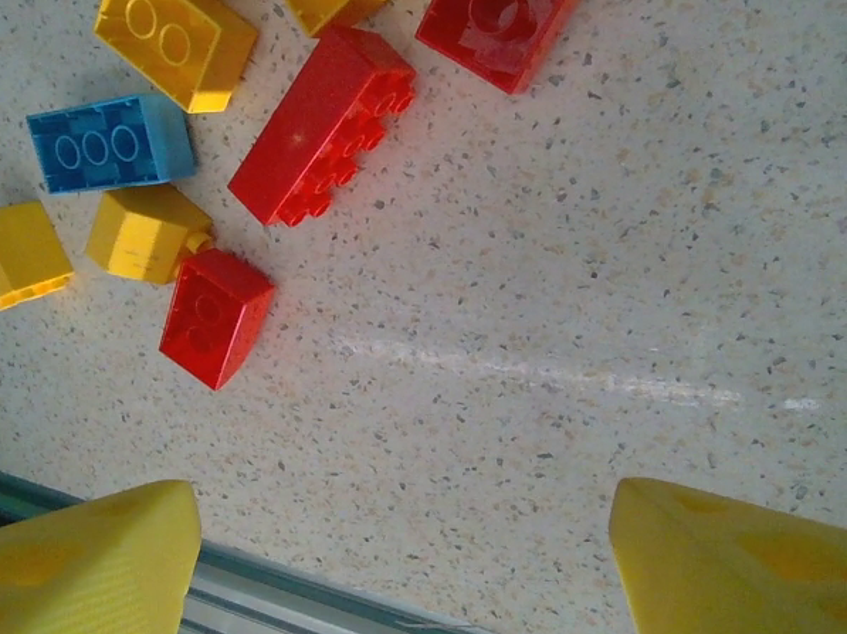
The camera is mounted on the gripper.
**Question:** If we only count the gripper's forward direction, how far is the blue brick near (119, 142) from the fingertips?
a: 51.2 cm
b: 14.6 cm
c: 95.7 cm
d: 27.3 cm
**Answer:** b

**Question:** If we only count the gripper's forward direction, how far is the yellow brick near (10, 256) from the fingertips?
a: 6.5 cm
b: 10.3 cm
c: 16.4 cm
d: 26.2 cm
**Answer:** c

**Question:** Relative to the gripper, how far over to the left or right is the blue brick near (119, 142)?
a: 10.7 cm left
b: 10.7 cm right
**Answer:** a

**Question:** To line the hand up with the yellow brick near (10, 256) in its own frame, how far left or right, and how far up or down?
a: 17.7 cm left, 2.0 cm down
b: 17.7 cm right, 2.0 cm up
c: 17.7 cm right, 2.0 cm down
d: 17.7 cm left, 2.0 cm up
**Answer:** a

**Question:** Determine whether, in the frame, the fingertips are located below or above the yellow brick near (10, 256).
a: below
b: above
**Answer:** a

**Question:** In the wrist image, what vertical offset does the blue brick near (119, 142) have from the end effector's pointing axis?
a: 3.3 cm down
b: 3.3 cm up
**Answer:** b

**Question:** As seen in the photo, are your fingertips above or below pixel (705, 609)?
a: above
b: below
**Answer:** a

